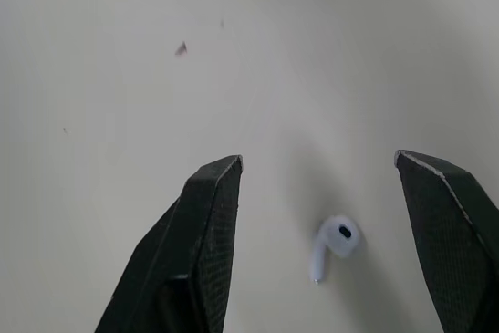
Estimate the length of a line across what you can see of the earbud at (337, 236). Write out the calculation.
Real size ≈ 2.5 cm
Opposite edges: (310, 265), (353, 221)
Size in the image = sqrt((353 - 310)^2 + (265 - 221)^2) = 62 px
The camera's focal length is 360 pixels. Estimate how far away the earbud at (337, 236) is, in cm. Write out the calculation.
Distance = focal length * real size / size in the image = 360 * 2.5 / 62 = 14.5 cm
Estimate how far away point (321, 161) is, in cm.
15.2
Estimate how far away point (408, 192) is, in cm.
9.6
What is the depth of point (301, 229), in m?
0.148
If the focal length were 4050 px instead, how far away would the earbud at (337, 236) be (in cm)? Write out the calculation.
Distance = focal length * real size / size in the image = 4050 * 2.5 / 62 = 163.3 cm
